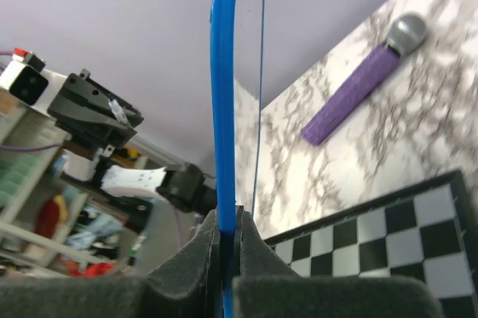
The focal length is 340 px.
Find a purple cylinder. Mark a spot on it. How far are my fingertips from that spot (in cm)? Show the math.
Where the fingertips would meet: at (231, 216), depth ≈ 14.9 cm
Purple cylinder: at (380, 64), depth ≈ 49.2 cm
Ahead = object depth − fingertip depth = 49.2 − 14.9 = 34.3 cm
Right of the fingertips ≈ 20.6 cm
Down from the fingertips ≈ -18.1 cm
Straight-line distance = √(ahead² + right² + down²) = √(34.3² + 20.6² + (-18.1)²) = 43.9 cm
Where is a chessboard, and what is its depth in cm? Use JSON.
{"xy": [416, 232], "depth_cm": 33.2}
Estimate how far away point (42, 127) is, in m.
2.468
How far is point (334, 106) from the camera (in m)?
0.536
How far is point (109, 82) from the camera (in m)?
0.869
